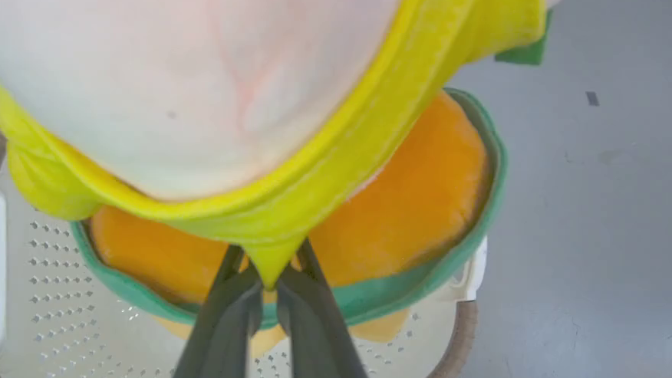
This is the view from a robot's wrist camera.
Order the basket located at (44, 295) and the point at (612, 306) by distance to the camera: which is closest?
It looks like the basket located at (44, 295) is nearer.
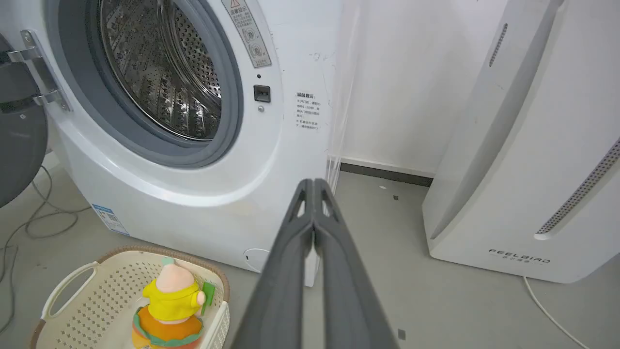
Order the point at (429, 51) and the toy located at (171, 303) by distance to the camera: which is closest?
It looks like the toy located at (171, 303) is nearer.
